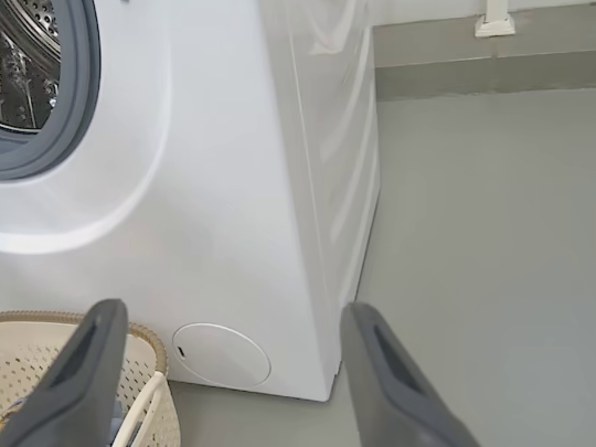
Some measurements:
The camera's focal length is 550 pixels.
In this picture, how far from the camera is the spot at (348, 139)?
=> Approximately 605 mm
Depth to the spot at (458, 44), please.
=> Approximately 1107 mm
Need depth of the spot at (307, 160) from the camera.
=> Approximately 443 mm
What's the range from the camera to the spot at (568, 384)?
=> Approximately 565 mm
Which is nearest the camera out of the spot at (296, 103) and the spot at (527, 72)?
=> The spot at (296, 103)
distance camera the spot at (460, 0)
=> Approximately 1152 mm
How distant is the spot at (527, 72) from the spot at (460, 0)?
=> Approximately 226 mm
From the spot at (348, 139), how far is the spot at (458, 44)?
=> Approximately 616 mm
